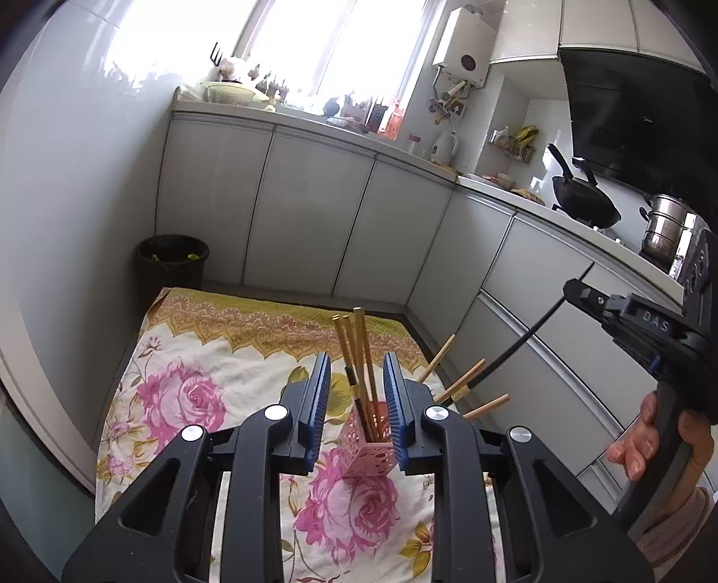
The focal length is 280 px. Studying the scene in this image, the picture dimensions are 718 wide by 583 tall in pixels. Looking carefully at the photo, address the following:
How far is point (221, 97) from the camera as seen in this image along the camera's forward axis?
83.3 cm

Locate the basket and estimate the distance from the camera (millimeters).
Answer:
(364, 449), 286 millimeters

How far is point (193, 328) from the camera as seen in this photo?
18.02 inches

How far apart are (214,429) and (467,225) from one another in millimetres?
1104

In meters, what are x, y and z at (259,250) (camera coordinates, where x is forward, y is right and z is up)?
(1.038, -0.394, 0.171)

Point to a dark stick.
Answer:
[352,381]

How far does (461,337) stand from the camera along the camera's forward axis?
1040 millimetres

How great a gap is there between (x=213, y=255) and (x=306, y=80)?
1.149 metres

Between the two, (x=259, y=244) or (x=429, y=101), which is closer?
(x=259, y=244)

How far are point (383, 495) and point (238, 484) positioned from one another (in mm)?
354

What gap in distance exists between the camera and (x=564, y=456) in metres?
0.528

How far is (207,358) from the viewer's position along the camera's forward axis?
412 millimetres

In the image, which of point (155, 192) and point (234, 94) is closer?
point (155, 192)

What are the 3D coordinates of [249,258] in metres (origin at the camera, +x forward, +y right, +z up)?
(1.041, -0.437, 0.138)

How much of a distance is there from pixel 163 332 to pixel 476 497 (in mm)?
530

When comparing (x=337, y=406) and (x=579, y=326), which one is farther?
(x=579, y=326)

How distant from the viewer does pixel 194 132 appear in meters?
0.725

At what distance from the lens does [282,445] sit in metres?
0.071

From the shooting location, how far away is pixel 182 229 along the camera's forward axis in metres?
0.887
